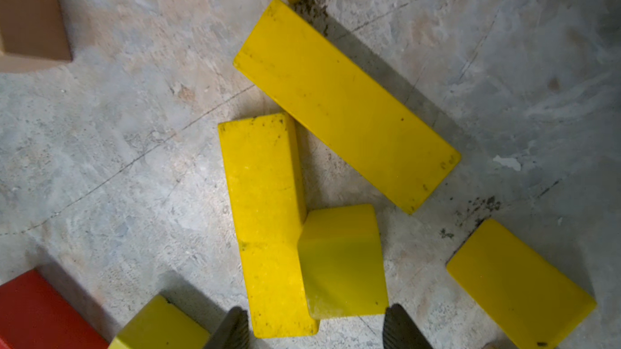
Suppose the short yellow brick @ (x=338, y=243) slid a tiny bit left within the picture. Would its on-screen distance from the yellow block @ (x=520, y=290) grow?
Yes
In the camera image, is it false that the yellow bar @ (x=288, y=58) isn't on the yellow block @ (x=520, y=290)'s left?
Yes
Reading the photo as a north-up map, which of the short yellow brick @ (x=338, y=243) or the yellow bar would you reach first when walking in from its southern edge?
The short yellow brick
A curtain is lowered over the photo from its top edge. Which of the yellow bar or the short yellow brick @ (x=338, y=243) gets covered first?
The yellow bar
